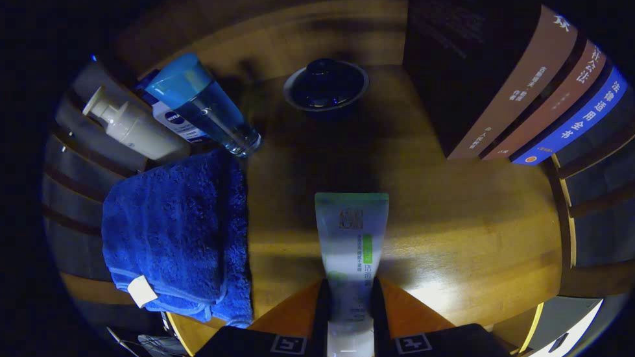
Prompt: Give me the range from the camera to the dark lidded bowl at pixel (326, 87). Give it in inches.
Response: Roughly 6.7 in from the viewpoint.

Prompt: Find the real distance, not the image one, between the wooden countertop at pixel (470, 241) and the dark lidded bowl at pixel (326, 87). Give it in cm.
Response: 19.8 cm

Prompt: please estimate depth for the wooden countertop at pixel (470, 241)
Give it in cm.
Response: 13.9 cm.

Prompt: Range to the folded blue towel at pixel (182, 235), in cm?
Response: It's about 13.2 cm away.

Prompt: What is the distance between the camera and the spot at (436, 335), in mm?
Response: Roughly 48 mm from the viewpoint.

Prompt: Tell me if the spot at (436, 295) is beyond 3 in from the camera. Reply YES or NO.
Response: YES.

